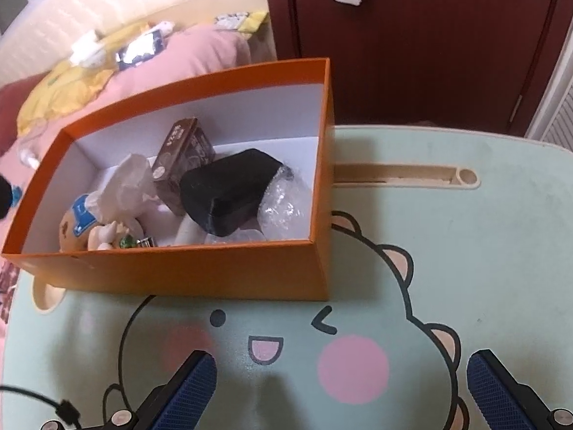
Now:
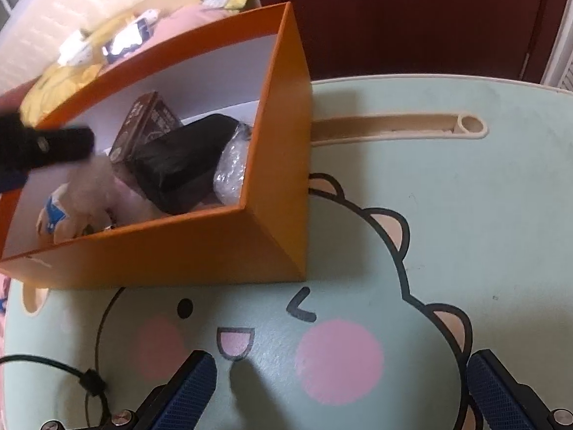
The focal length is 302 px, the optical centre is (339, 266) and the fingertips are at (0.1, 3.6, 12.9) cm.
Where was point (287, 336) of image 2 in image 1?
[311, 346]
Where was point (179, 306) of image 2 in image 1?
[211, 315]
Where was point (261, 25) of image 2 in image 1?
[304, 73]
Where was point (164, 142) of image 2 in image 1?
[211, 171]
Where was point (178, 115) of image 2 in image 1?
[211, 142]
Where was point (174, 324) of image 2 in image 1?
[205, 331]
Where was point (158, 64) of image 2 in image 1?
[199, 93]
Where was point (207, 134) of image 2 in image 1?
[249, 169]
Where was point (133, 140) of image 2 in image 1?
[176, 162]
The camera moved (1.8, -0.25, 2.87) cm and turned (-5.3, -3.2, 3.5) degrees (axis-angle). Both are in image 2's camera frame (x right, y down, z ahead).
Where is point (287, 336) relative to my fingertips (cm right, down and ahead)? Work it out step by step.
Same point in image 1: (311, 346)
Lens distortion: small
With the camera's turn undone = (311, 346) rotated by (5.3, 3.2, -3.5) degrees = (332, 318)
Shift in x = 332 - 287 = 45 px
Pixels from centre = 332 - 339 = -7 px
Depth = (focal length × move right - pixels from centre × move ahead) / shift = (302 × 1.8 - (-7) × 2.87) / 45 = (543.6 - (-20.09)) / 45 = 563.69 / 45 = 12.5 cm
Right of the camera = (x - centre x) × depth / focal length = (287 - 339) × 12.5 / 302 = -2.2 cm
Down from the camera = (y - centre y) × depth / focal length = (336 - 266) × 12.5 / 302 = 2.9 cm
Offset = (right, down, depth) - fingertips = (-2.2, 2.9, 12.5) - (0.1, 3.6, 12.9) = (-2.3, -0.7, -0.4) cm
Between the fingers? maybe
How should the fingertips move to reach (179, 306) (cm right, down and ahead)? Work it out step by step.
Same point in image 1: (211, 315)
Lens distortion: too large to triangulate
Estimated depth ≈ 13.3 cm
Right of the camera ≈ -7.9 cm
Down from the camera ≈ 2.0 cm
Offset = (right, down, depth) - fingertips = (-7.9, 2.0, 13.3) - (0.1, 3.6, 12.9) = (-8.0, -1.6, 0.4) cm
Between the fingers? no
